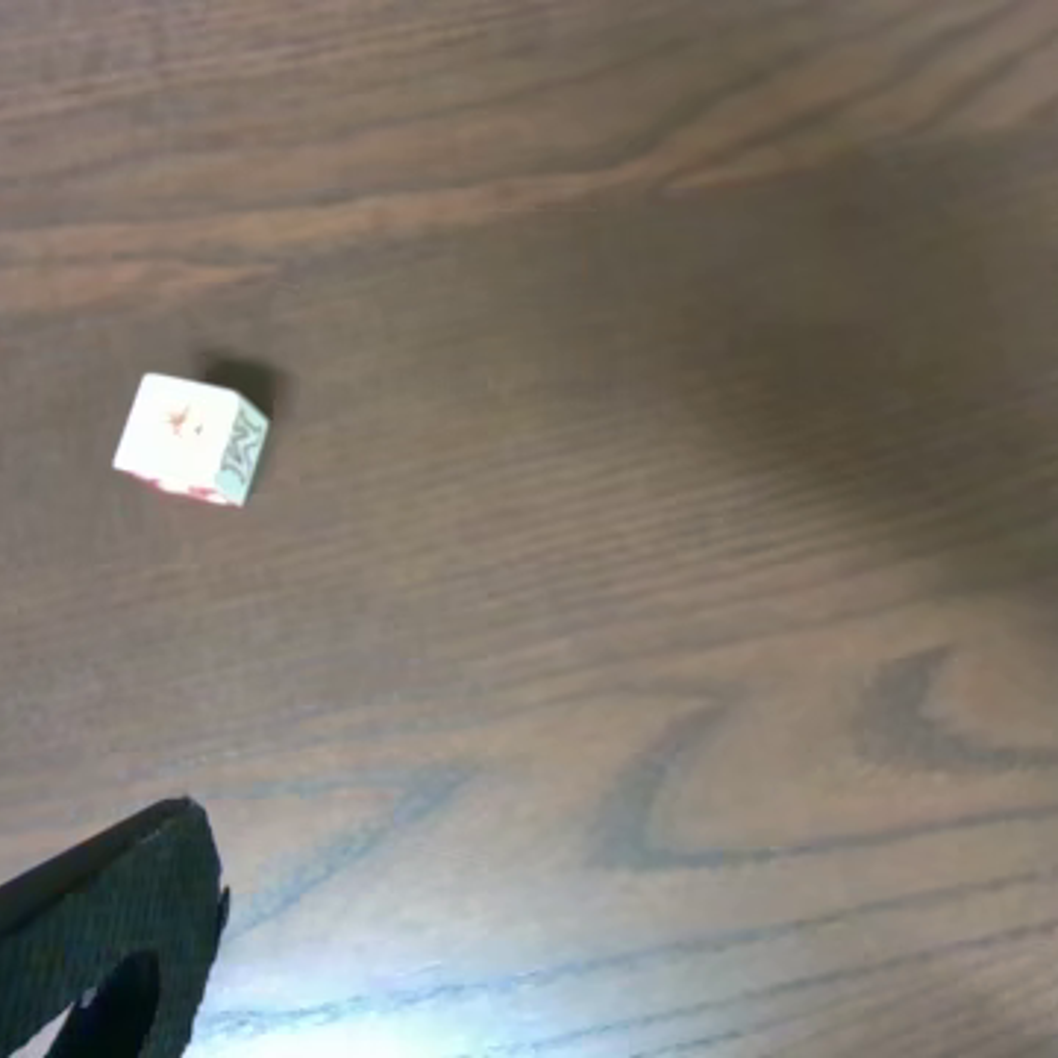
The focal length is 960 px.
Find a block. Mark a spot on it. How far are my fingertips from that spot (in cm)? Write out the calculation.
Where the fingertips would meet: pixel (665, 875), depth ≈ 9.5 cm
Block: pixel (195, 430), depth ≈ 28.4 cm
Forward = object depth - fingertip depth = 28.4 - 9.5 = 18.9 cm
Right of the fingertips ≈ -14.1 cm
Down from the fingertips ≈ -6.3 cm
Distance = √(forward² + right² + down²) = √(18.9² + (-14.1)² + (-6.3)²) = 24.4 cm
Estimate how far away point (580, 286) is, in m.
0.334
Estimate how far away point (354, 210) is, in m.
0.334
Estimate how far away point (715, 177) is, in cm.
34.6
